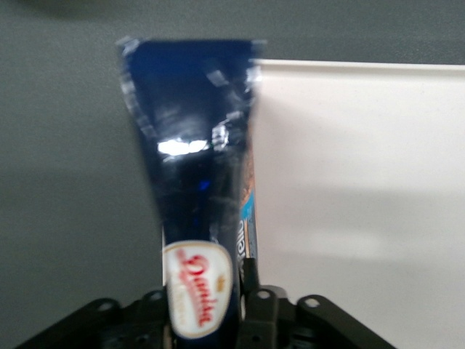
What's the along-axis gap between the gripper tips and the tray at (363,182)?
Looks like 0.052 m.
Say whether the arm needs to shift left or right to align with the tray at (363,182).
Hmm, right.
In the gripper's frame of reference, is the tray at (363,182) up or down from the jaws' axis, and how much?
It's 0.041 m up.
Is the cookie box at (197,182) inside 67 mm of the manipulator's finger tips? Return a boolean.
False
